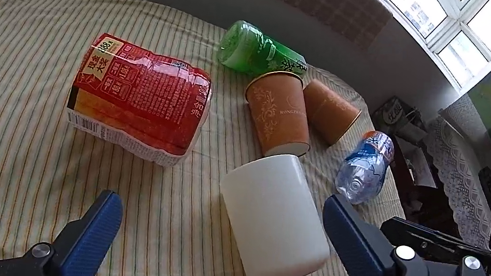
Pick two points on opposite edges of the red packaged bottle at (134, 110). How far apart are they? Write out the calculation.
True size ≈ 7.1 cm
Edge pixels: (119, 145), (160, 55)
Size in pixels = √((160 − 119)² + (145 − 55)²) = 99 px
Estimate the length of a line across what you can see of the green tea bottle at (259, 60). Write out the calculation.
True size ≈ 5.7 cm
Edge pixels: (250, 76), (273, 39)
Size in pixels = √((273 − 250)² + (76 − 39)²) = 44 px
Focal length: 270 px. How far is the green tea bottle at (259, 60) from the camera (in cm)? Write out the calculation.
Distance from the camera = focal length × true size / size in pixels = 270 × 5.7 / 44 = 35.0 cm
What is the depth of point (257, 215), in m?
0.188
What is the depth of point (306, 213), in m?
0.185
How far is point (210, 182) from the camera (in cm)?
24.5
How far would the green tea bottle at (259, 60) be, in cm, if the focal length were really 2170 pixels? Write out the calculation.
Distance from the camera = focal length × true size / size in pixels = 2170 × 5.7 / 44 = 281.1 cm
